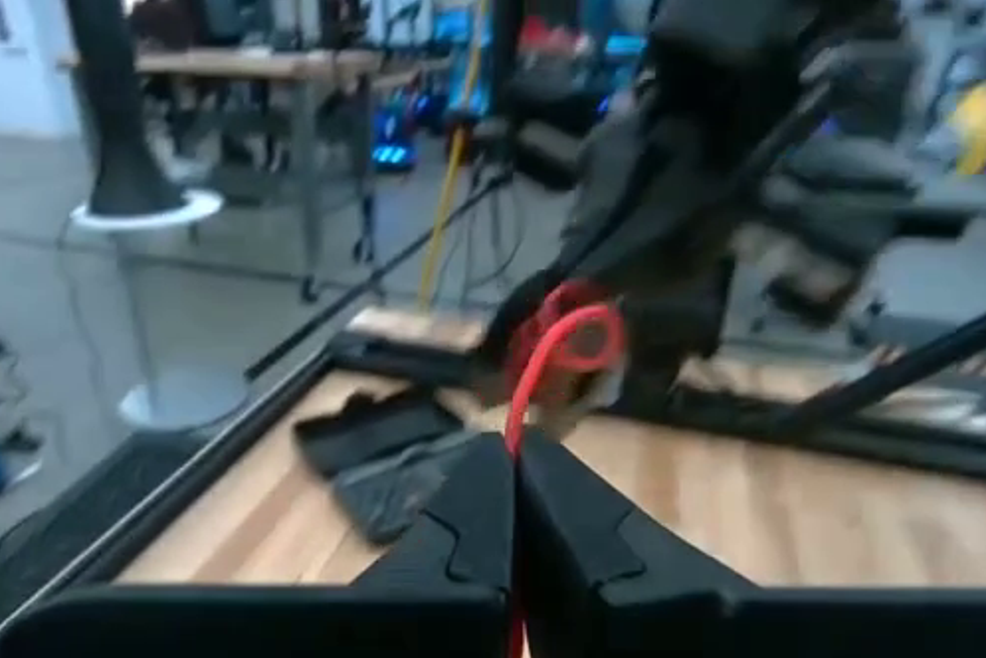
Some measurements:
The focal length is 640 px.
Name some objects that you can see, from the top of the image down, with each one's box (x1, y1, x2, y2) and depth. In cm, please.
wooden desk: [57, 48, 451, 301], 259.3 cm
white round stand: [71, 190, 249, 432], 212.7 cm

